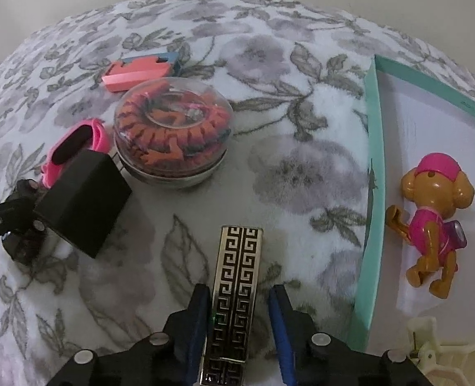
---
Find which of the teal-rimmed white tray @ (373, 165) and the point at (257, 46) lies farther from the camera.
The point at (257, 46)
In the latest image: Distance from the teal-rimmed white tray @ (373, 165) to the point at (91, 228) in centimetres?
16.7cm
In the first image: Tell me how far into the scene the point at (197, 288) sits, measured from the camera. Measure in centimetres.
11.0cm
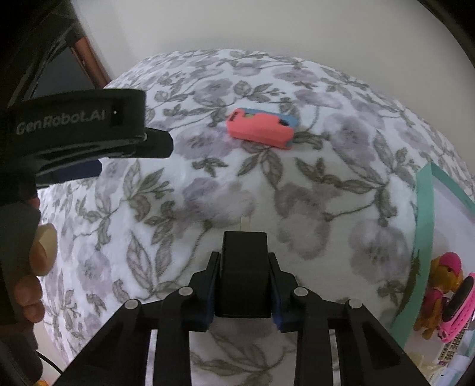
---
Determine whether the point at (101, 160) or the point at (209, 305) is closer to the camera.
The point at (209, 305)
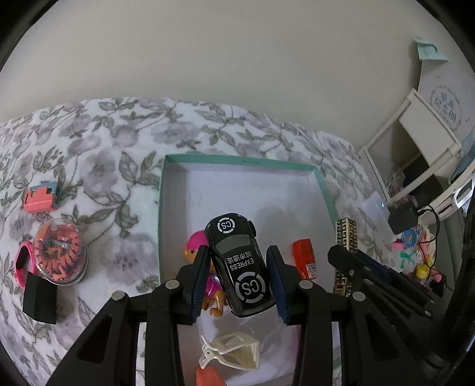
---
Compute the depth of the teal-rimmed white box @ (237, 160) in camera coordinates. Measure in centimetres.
23.8cm
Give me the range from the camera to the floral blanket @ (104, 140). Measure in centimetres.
22.1cm
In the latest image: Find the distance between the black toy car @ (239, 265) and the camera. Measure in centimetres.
10.3cm
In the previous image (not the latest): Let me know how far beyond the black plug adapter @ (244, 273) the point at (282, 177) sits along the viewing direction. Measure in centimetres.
7.0cm
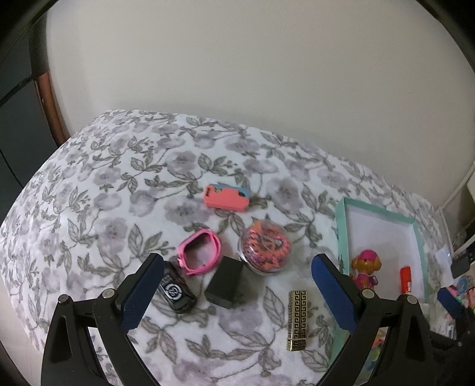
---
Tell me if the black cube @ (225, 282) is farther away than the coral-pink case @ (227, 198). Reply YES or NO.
NO
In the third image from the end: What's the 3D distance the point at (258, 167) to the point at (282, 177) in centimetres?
2.4cm
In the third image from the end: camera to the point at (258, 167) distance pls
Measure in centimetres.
16.8cm
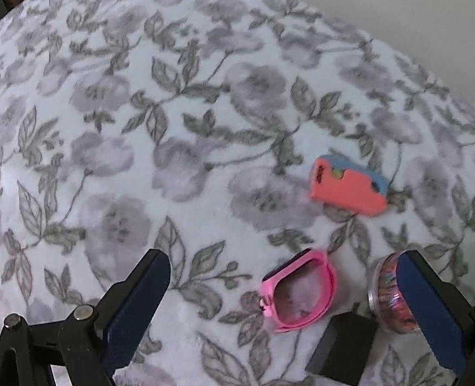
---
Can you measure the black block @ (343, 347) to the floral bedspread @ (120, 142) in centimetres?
24.6cm
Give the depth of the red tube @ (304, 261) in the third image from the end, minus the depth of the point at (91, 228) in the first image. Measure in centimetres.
7.5cm
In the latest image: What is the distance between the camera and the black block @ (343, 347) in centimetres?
16.1cm
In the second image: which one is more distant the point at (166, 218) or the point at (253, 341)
The point at (166, 218)
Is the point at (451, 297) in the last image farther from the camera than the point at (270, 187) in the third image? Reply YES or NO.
NO
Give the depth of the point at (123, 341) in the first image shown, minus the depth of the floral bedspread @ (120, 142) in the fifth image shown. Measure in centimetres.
-13.4cm
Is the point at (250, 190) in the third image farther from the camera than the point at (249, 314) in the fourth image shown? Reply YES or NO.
YES
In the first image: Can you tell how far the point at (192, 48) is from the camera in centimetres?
22.6cm
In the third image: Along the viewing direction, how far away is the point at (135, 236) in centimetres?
17.9cm
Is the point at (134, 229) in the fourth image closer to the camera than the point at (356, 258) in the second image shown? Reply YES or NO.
NO
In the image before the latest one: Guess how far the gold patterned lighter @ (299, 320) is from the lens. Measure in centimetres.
17.8cm
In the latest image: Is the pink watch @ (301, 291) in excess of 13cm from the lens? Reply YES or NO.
YES
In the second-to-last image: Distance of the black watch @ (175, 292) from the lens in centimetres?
18.0cm
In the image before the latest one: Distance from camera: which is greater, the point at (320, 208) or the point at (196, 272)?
The point at (320, 208)
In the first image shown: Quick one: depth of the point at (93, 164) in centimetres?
12.3cm
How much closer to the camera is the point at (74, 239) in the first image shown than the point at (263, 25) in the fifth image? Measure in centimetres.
20.4cm
